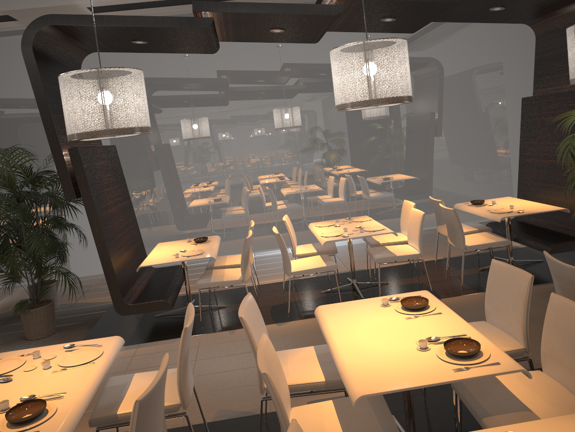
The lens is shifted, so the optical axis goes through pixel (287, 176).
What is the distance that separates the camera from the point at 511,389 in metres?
2.46

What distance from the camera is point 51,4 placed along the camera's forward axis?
663 cm

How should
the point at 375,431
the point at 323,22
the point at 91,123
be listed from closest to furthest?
the point at 375,431
the point at 91,123
the point at 323,22

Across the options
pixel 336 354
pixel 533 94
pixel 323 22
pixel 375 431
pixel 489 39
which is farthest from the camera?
pixel 489 39

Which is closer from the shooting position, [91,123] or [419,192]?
[91,123]

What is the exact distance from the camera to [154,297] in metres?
4.97

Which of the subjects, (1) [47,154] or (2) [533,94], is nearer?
(2) [533,94]

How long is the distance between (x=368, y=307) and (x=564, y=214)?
3.67 meters

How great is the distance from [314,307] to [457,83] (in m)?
4.67

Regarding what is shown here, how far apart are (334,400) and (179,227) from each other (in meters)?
5.58

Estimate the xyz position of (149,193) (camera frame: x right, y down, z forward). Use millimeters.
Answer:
(-2136, 262, 7693)

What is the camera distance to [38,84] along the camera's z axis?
4.59 meters

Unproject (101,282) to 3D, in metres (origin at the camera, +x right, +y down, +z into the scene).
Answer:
(-2.78, 1.57, 7.44)

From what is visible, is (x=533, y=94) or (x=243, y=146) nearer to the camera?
(x=533, y=94)

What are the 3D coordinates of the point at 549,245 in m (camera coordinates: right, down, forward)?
(2.76, 0.72, 5.22)

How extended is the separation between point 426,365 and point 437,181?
6.15m

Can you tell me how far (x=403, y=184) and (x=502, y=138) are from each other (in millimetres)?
1818

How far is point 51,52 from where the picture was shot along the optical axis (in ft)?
16.5

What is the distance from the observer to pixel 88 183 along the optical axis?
4.70m

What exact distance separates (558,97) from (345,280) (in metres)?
3.28

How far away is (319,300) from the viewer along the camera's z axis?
5.47 m

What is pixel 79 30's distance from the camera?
4795 mm

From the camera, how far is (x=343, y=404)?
8.18ft
